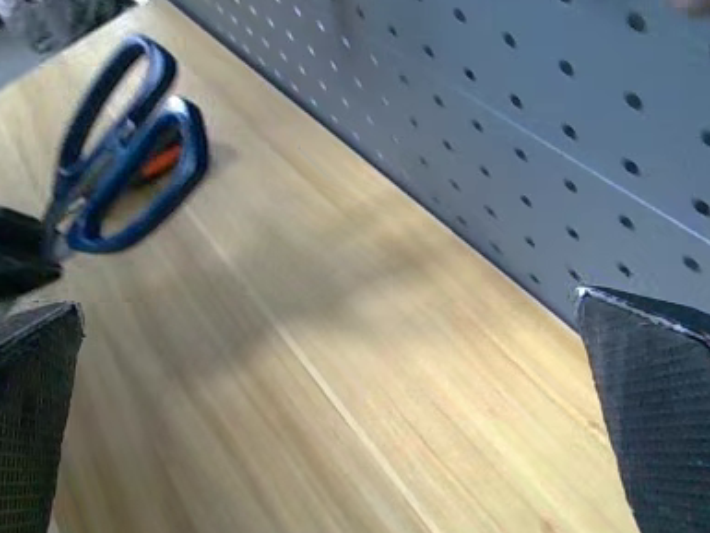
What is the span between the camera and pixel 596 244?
27.3 cm

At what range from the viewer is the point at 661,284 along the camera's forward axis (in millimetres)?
254

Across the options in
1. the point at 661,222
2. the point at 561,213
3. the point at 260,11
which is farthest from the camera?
the point at 260,11

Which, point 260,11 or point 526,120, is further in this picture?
point 260,11

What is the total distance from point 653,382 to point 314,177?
357 mm

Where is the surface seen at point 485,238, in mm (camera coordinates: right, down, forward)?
(60, -13, 351)

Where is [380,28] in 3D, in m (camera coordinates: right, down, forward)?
(0.010, -0.101, 0.313)

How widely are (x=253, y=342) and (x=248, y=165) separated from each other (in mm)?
138

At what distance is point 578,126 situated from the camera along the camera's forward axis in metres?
0.240

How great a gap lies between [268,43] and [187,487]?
283 mm

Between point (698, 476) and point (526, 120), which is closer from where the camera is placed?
point (698, 476)

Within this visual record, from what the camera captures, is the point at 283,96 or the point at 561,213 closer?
the point at 561,213

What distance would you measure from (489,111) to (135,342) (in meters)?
0.222

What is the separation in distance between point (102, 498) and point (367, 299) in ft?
0.521

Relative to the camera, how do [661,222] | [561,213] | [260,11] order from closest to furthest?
[661,222], [561,213], [260,11]

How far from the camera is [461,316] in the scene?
0.347m

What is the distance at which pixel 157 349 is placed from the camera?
0.378 m

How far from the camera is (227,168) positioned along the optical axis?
0.461 m

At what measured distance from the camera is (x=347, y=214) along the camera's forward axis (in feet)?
1.338

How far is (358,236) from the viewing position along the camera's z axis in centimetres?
39.5

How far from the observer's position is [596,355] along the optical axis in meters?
0.104

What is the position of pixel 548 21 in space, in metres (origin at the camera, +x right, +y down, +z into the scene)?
(0.056, -0.072, 0.221)

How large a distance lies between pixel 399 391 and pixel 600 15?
0.181 m
